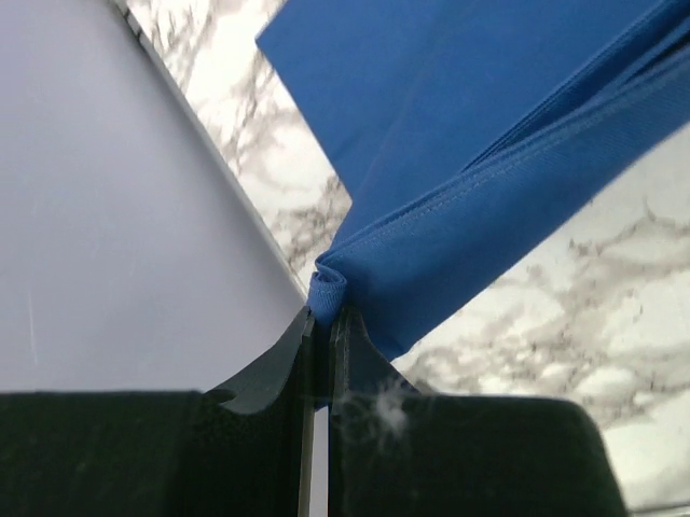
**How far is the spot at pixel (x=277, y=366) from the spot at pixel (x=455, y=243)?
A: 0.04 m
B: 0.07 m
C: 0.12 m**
B

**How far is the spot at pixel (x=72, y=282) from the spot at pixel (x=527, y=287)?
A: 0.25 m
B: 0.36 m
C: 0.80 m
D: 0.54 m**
B

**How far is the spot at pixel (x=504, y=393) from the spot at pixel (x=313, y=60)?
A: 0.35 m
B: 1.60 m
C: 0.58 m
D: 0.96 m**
A

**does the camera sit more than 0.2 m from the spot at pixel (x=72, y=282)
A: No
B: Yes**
B

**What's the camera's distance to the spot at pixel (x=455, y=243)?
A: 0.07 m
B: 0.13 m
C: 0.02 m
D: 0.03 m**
B

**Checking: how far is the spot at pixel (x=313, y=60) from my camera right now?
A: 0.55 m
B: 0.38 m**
B

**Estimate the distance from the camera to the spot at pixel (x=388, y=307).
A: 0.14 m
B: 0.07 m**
A

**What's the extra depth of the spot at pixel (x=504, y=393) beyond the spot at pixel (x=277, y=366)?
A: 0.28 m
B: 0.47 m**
A

